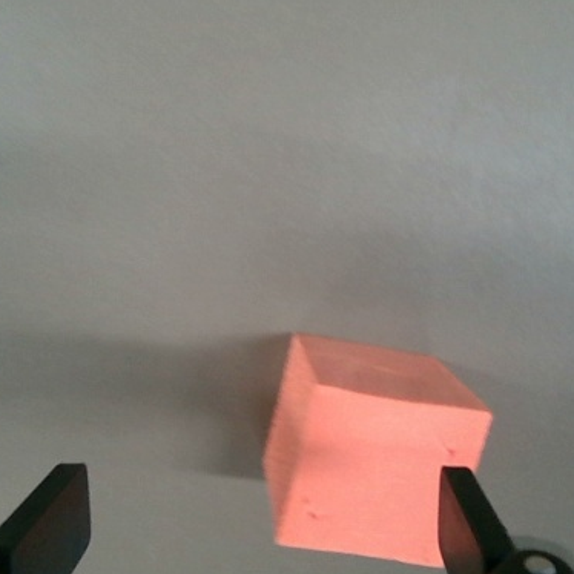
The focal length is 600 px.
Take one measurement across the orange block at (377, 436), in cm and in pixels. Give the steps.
Physical size ≈ 7.7 cm
Opposite edges: (356, 553), (393, 351)
Size in pixels = √((393 - 356)² + (553 - 351)²) = 205 px
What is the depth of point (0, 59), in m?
0.21
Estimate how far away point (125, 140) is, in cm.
22.1
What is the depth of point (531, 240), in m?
0.25
